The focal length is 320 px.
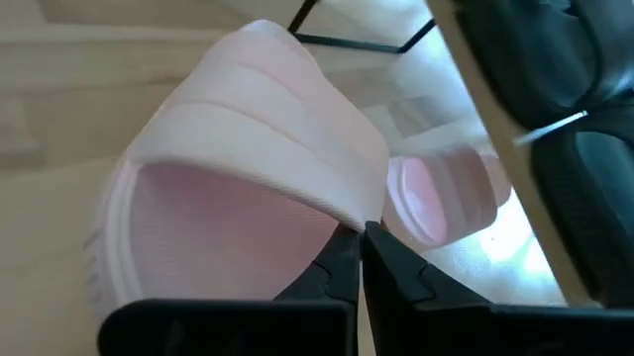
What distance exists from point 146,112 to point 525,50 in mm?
235

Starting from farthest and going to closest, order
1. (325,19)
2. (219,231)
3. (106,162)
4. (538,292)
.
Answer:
1. (538,292)
2. (325,19)
3. (106,162)
4. (219,231)

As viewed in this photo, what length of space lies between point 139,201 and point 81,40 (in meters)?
0.162

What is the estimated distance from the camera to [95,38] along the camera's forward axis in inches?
7.87

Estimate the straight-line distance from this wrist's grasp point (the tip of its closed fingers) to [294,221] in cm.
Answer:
2.2

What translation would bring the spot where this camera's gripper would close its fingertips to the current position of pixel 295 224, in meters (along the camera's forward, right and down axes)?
(0.010, -0.019, -0.003)

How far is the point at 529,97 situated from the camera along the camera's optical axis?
0.614ft

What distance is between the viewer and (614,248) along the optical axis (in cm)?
17.7

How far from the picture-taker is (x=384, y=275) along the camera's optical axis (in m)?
0.069

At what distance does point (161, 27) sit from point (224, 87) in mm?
154

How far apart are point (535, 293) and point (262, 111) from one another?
49.1 cm

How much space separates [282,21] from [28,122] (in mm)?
207

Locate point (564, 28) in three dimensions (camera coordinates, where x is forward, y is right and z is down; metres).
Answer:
(0.196, 0.151, -0.095)

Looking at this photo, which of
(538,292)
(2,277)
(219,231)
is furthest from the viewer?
(538,292)

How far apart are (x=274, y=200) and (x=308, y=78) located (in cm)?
5.6

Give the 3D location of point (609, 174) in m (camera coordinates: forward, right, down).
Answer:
(0.182, 0.167, -0.004)

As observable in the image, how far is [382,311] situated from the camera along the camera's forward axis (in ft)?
0.227

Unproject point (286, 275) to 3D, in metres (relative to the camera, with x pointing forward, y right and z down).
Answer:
(0.119, -0.012, 0.035)

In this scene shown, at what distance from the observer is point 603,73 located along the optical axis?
190mm

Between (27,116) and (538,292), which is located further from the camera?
(538,292)

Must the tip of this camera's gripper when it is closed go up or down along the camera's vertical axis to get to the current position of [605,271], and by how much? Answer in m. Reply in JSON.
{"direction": "down", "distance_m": 0.032}

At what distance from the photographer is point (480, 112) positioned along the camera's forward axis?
0.644 feet

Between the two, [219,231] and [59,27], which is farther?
[59,27]

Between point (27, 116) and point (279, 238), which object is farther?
point (27, 116)

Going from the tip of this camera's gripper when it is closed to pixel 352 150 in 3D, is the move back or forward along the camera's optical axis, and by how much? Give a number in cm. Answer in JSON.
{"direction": "forward", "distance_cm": 2.4}

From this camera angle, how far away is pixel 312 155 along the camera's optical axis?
0.116 meters

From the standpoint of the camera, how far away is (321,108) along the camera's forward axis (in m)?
0.134
